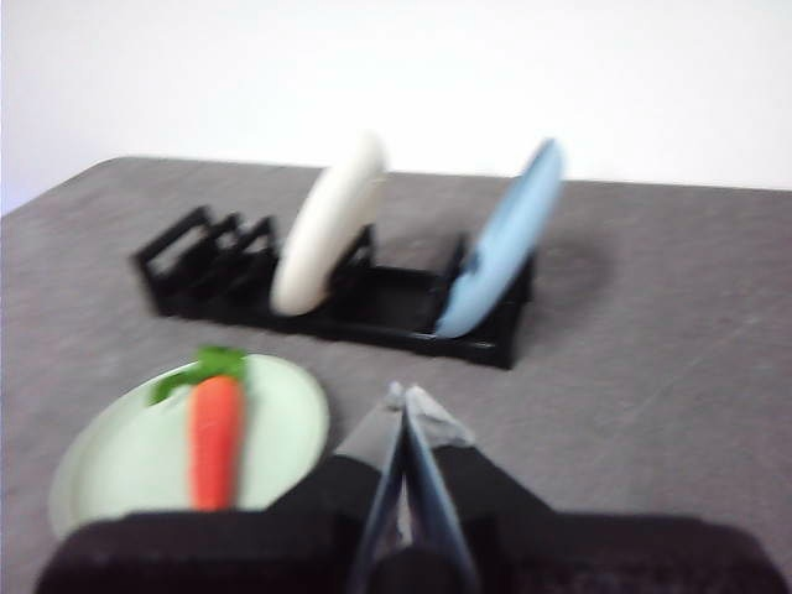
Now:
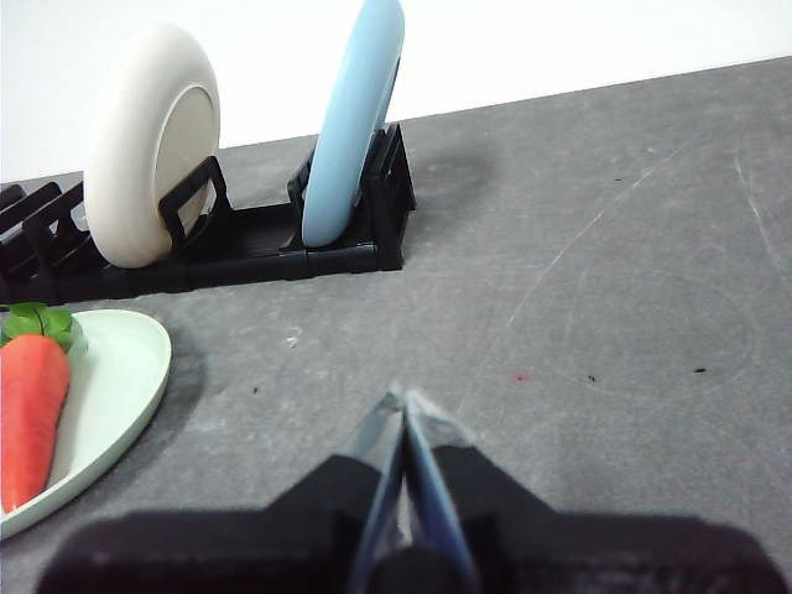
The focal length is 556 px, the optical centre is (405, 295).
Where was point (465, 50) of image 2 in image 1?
[606, 129]
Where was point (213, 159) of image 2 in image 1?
[368, 226]
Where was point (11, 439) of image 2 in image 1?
[212, 474]
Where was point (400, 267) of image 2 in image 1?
[510, 368]
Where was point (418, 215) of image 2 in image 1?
[532, 311]
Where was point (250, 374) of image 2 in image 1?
hidden
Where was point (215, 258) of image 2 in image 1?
[358, 317]
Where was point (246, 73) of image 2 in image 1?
[398, 111]
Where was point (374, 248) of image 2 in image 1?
[492, 346]
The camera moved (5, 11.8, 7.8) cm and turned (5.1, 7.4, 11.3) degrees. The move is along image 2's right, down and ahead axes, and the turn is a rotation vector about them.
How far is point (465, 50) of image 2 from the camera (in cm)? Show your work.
In image 1: (606, 129)
Lens distortion: small
With the camera's turn undone = (606, 129) rotated by (-5.1, -7.4, -11.3) degrees = (496, 159)
Shift in y = 159 − 50 = 109 px
Pixels from centre = 159 − 295 = -136 px
Depth = (focal length × move down − pixels from centre × move ahead) / shift = (556 × 11.8 − (-136) × 7.8) / 109 = (6560.8 − (-1060.8)) / 109 = 7621.6 / 109 = 69.9 cm
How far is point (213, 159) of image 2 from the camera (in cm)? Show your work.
In image 1: (368, 226)
Lens distortion: small
With the camera's turn undone = (368, 226) rotated by (-5.1, -7.4, -11.3) degrees = (288, 291)
Shift in y = 291 − 159 = 132 px
Pixels from centre = 291 − 295 = -4 px
Depth = (focal length × move down − pixels from centre × move ahead) / shift = (556 × 11.8 − (-4) × 7.8) / 132 = (6560.8 − (-31.2)) / 132 = 6592 / 132 = 49.9 cm
